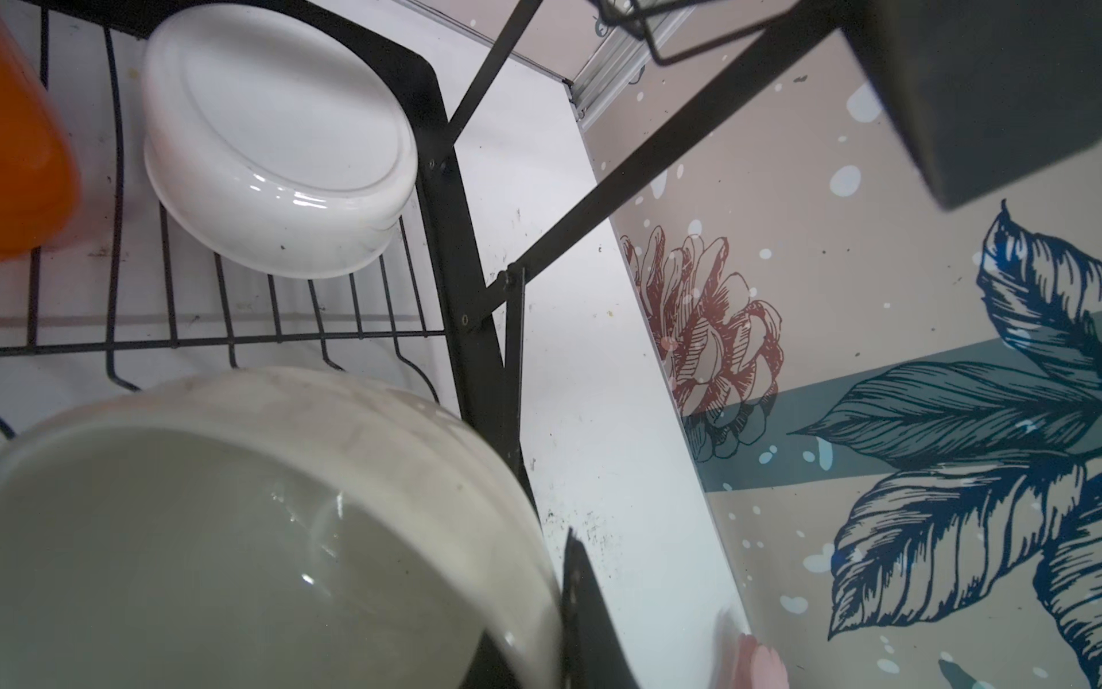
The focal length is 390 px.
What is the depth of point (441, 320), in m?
0.239
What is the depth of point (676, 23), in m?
0.443
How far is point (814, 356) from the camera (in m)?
0.368
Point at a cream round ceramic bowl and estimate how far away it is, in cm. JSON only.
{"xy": [280, 147], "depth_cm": 15.6}
